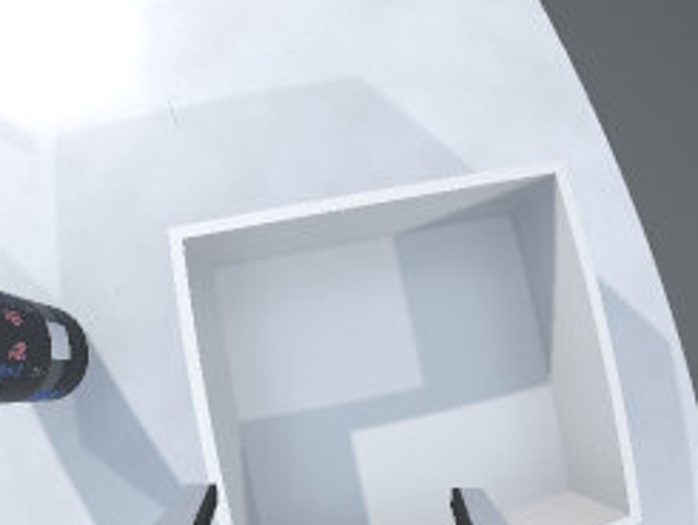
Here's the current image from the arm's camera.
Question: What distance separates the bin at x=400, y=386 from the camera?
Answer: 284 millimetres

Question: What distance separates the spot at pixel x=240, y=69 from the camera?
Answer: 320 millimetres

Question: What distance separates the spot at pixel x=616, y=495 from the camera?
Answer: 221 millimetres

